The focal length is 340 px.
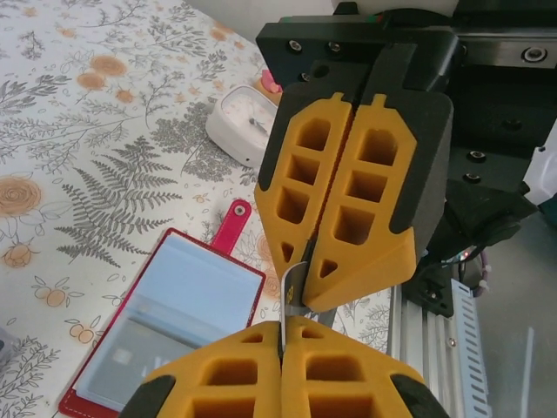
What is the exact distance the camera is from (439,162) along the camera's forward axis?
0.094m

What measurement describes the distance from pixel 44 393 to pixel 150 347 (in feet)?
0.219

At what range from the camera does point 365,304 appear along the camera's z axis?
1.221ft

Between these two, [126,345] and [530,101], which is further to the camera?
[126,345]

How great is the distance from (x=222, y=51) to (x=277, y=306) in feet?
1.388

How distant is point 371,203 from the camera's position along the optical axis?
3.77 inches

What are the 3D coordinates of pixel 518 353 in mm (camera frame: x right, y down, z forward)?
(310, 184, 431)

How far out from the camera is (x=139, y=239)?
30.6 cm

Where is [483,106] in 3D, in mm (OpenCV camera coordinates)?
(69, -34, 113)

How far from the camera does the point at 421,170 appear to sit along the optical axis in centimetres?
9.0

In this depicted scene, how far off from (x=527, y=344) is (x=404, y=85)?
1.671 ft

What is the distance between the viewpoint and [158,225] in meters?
0.322

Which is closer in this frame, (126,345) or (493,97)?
(493,97)

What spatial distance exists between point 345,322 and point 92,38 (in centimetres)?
46.2

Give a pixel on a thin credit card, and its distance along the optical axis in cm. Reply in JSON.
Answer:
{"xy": [293, 292], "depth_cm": 10.0}

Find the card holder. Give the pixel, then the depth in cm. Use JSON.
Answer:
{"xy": [165, 322], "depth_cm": 26.6}

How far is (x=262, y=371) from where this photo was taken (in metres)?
0.065

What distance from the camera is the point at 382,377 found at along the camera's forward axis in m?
0.061

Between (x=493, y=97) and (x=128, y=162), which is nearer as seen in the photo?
(x=493, y=97)

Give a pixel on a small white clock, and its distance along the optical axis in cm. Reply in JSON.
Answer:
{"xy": [242, 127], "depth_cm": 40.5}
